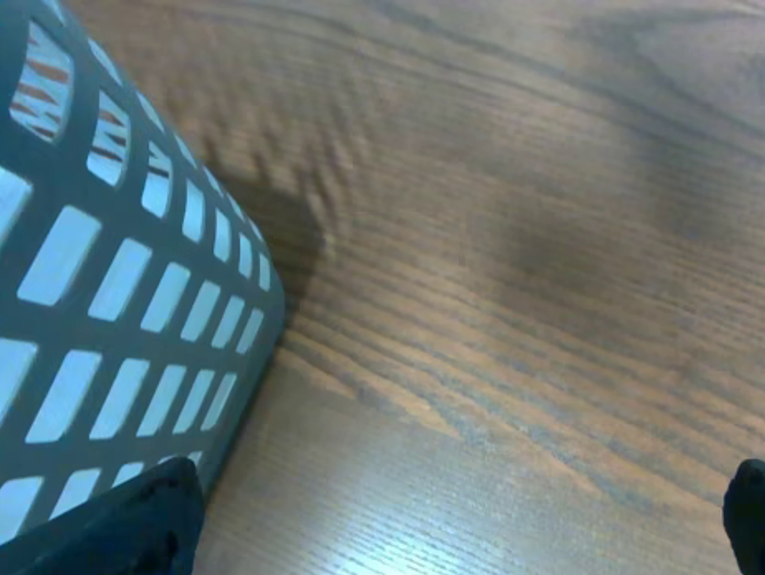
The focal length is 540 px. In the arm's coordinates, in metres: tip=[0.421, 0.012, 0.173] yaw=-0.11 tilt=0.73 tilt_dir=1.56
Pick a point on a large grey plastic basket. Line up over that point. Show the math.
Large grey plastic basket: pixel (106, 287)
Where the gripper would land: (490, 463)
Error right in the image ≈ -0.103 m
Error up in the image ≈ 0.049 m
Image right, in the arm's axes = (cos(yaw), sin(yaw)) = (cos(-0.11), sin(-0.11)) = (0.994, -0.110)
Image up, in the arm's axes = (-sin(yaw), cos(yaw)) = (0.110, 0.994)
Move = error right × image right + error up × image up = -0.103 × (0.994, -0.110) + 0.049 × (0.110, 0.994) = (-0.097, 0.060) m
Goal = tip + move = (0.421, 0.012) + (-0.097, 0.060) = (0.324, 0.072) m
Length of the move = √((-0.097)² + 0.060²) = 0.114 m
Lined up before the move (within 0.02 m)? 0.114 ≥ 0.02, so no
